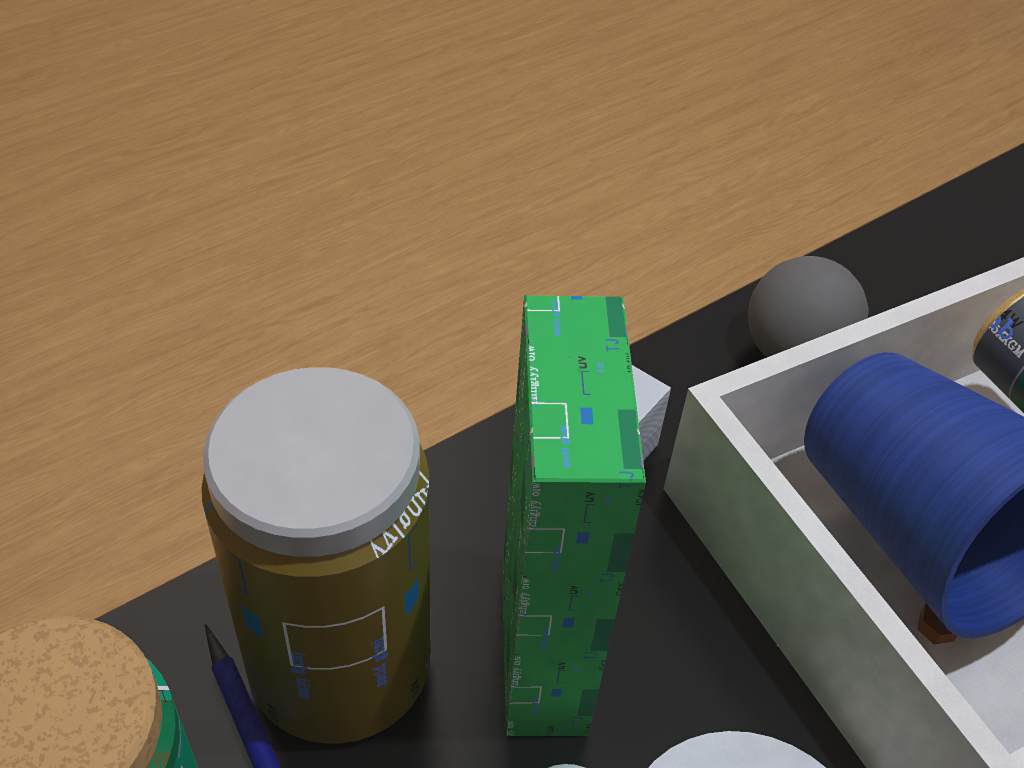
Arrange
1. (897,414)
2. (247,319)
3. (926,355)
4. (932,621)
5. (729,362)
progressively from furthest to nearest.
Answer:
(247,319), (729,362), (926,355), (932,621), (897,414)

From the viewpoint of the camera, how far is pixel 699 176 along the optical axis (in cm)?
187.9

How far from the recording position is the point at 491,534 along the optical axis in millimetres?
554

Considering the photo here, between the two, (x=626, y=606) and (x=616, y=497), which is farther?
(x=626, y=606)

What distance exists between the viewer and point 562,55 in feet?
6.81

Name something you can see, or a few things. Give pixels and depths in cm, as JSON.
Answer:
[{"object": "ball", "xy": [803, 303], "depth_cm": 58.7}, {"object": "box", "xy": [568, 509], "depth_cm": 36.6}]

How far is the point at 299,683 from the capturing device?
0.44 metres

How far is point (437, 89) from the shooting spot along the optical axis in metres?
2.00

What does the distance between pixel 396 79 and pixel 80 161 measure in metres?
0.53

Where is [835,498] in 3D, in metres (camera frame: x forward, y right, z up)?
(0.573, 0.156, -0.055)

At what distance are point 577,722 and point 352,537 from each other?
157 millimetres

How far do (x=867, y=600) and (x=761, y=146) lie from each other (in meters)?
1.58

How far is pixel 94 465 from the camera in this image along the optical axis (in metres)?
1.46

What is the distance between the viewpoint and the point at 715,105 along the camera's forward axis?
78.86 inches

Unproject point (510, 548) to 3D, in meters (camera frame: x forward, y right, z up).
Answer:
(0.472, -0.001, -0.065)

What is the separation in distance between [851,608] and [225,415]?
0.809ft

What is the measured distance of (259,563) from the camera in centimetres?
38.3

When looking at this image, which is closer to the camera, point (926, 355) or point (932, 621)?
point (932, 621)
